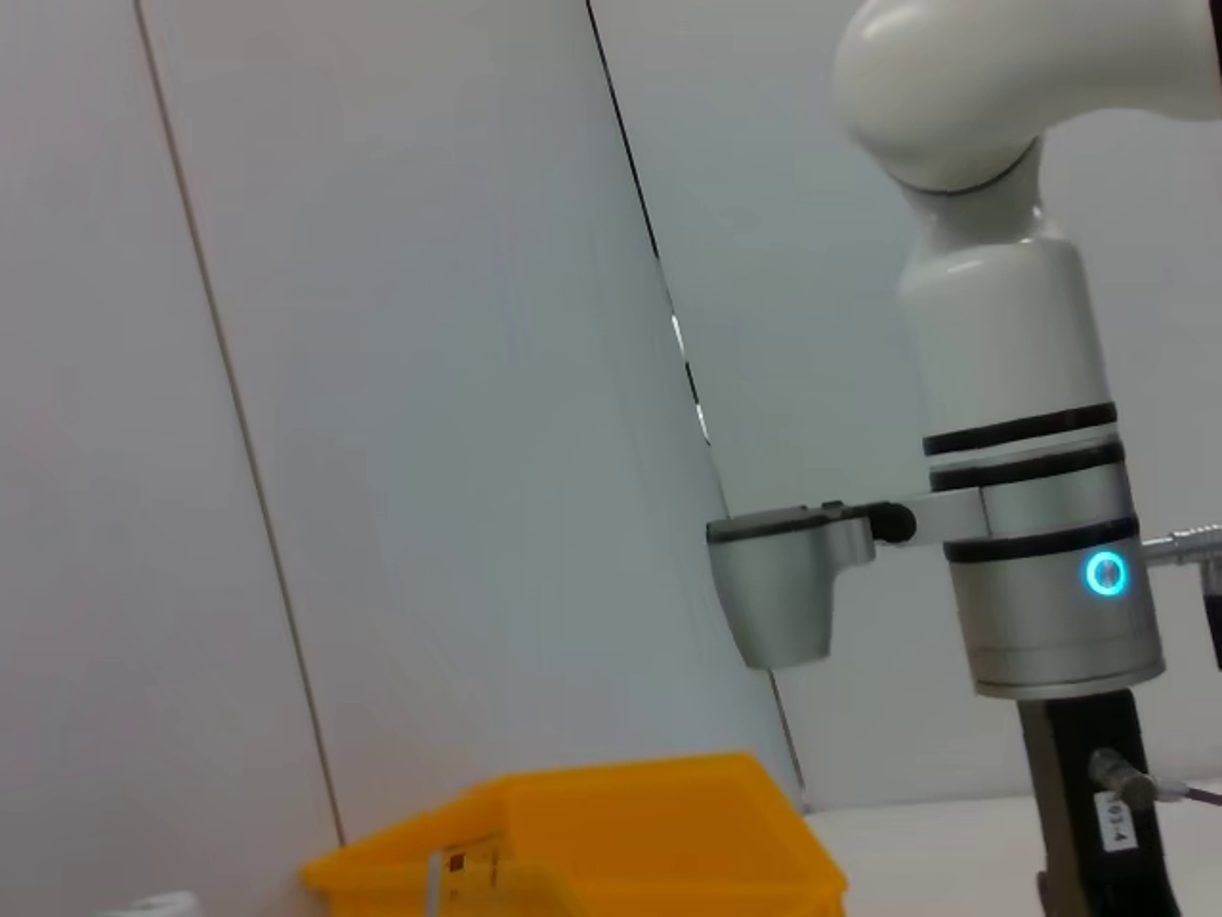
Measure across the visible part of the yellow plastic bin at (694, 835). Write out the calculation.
True size ≈ 22.5 cm
Edges: (375, 835), (812, 835)
Size in the image = 812 − 375 = 437 px
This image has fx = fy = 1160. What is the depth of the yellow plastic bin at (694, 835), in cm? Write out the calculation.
Depth = focal length × true size / size in the image = 1160 × 22.5 / 437 = 59.7 cm
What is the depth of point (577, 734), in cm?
74.1
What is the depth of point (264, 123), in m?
0.67
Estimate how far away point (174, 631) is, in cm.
56.0
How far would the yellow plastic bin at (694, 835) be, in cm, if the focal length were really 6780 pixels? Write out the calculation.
Depth = focal length × true size / size in the image = 6780 × 22.5 / 437 = 349.1 cm
